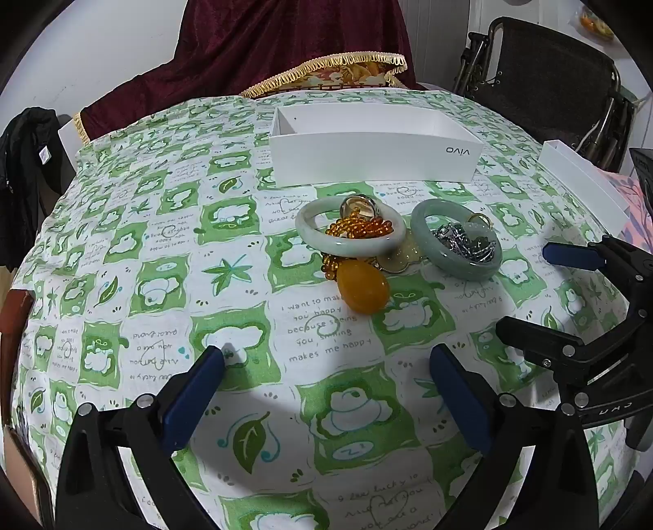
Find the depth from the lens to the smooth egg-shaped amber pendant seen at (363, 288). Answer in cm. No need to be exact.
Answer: It's 12 cm away.
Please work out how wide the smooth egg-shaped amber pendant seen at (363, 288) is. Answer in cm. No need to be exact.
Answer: Looks like 3 cm.
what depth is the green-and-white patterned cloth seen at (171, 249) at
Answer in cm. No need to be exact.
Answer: Close to 15 cm.
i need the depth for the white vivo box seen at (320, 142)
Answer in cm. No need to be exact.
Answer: Roughly 17 cm from the viewpoint.
